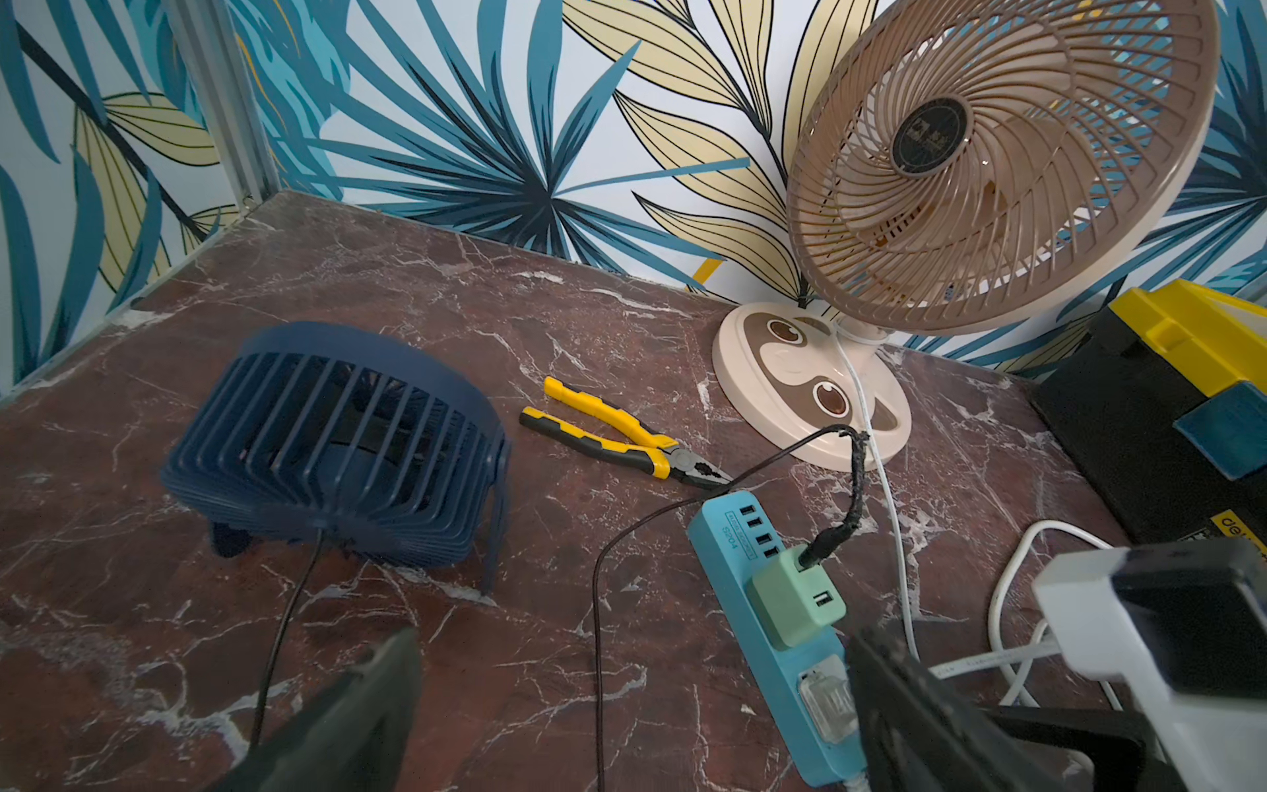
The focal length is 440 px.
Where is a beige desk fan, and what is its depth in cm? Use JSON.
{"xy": [1005, 127], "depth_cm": 27.5}
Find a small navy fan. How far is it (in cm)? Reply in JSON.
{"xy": [340, 435], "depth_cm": 17.7}
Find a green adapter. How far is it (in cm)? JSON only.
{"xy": [794, 598], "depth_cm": 24.9}
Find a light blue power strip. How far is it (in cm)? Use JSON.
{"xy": [723, 537], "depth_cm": 30.5}
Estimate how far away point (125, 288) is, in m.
0.393
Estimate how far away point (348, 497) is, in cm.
18.1
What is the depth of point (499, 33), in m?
0.412
